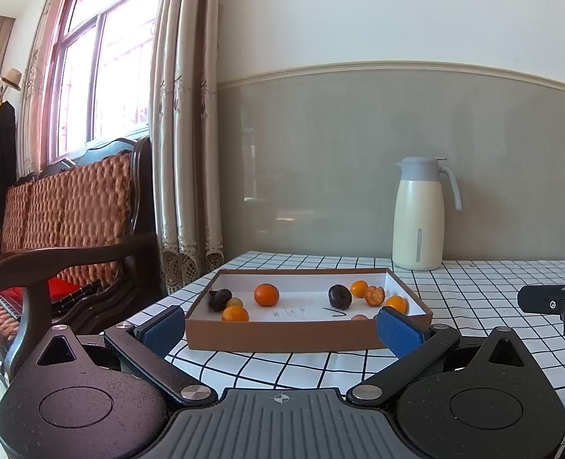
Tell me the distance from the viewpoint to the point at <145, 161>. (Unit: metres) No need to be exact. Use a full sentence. The z-distance from the camera to the point at <145, 161> is 0.87m.
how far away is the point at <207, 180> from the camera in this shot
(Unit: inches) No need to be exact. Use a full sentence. The z-distance from the camera to the point at <207, 180> is 33in.
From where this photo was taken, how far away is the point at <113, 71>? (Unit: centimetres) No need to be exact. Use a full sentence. The estimated depth of the point at <113, 71> from the camera is 123cm.
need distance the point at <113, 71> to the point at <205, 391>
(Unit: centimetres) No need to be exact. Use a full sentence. Measured point to point, the point at <113, 71> and the point at <205, 391> are 174cm apart.
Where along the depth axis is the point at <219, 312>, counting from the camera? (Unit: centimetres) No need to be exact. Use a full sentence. The point at <219, 312> appears at a camera distance of 46cm.
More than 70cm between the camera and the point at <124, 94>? Yes
